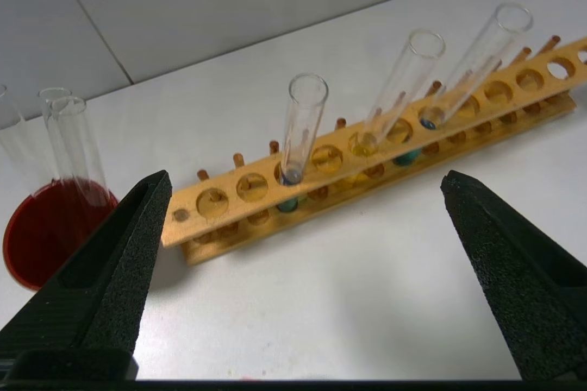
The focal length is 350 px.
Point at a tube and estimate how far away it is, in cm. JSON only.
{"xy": [510, 22], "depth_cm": 18.3}
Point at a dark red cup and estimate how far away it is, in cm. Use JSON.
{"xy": [61, 213], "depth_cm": 27.0}
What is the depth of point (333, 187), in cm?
33.4
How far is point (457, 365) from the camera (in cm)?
28.5
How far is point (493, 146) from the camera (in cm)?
35.6
